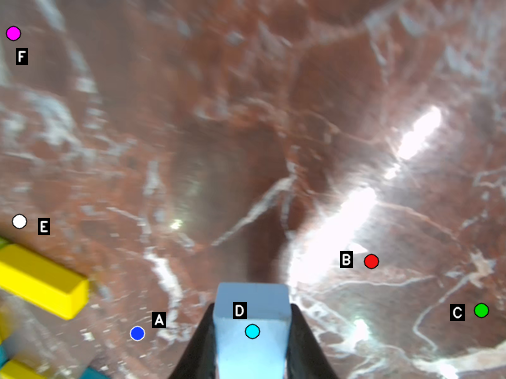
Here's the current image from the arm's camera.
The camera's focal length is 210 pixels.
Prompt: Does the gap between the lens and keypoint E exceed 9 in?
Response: no

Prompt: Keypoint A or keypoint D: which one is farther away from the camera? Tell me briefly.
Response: Keypoint A is the farther one.

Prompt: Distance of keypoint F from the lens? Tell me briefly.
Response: It's about 4 in away.

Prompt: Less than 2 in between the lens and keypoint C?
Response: no

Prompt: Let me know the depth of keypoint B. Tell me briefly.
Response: Maybe 4 in.

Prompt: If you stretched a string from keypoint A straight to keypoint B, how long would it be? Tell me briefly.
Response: Roughly 7 in in a straight line.

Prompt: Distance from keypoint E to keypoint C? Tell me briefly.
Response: Approximately 11 in.

